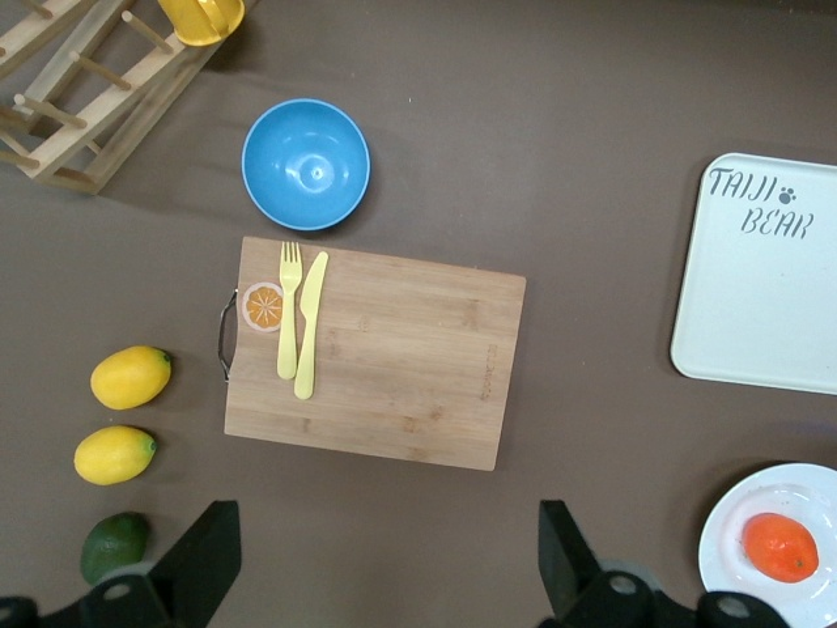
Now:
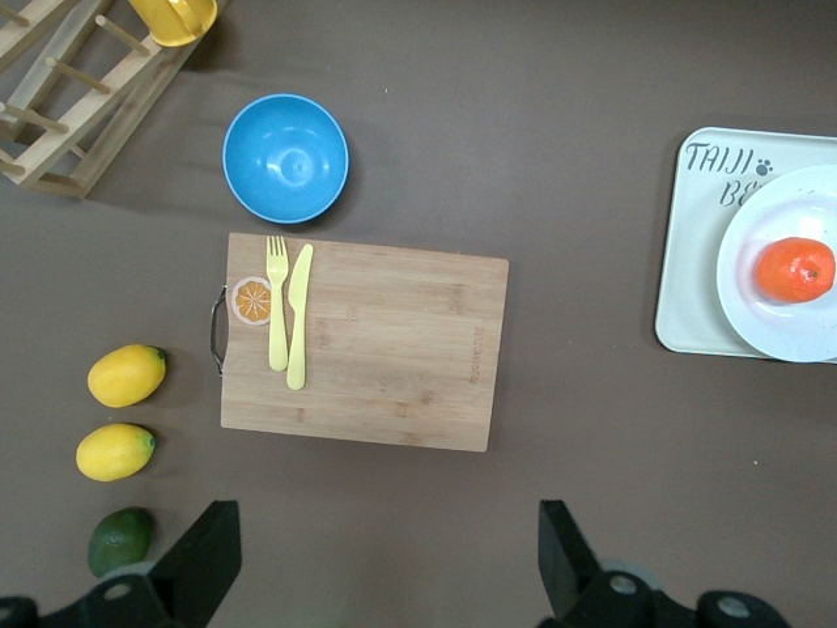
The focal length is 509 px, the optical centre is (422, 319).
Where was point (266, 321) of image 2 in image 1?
[276, 328]
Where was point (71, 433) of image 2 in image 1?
[70, 434]
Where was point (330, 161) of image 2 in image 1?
[350, 169]
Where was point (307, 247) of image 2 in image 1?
[323, 255]
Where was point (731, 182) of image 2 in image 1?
[754, 209]
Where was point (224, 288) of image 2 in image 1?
[235, 293]
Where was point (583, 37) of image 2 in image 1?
[612, 56]
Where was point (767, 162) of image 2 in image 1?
[790, 191]
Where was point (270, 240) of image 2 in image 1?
[284, 245]
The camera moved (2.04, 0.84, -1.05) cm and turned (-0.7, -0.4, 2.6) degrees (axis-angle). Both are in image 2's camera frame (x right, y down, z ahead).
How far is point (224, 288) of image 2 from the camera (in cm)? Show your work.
Match in image 1: (235, 293)
Lens distortion: small
With the camera's turn undone = (235, 293) rotated by (0.7, 0.4, -2.6) degrees = (238, 295)
Disparity in x = 238 - 224 = 14 px
Pixels from centre = 238 - 422 = -184 px
Depth = (focal length * move right - pixels from centre * move ahead) / disparity = (509 * 2.04 - (-184) * (-1.05)) / 14 = (1038.36 - 193.2) / 14 = 845.16 / 14 = 60.4 cm
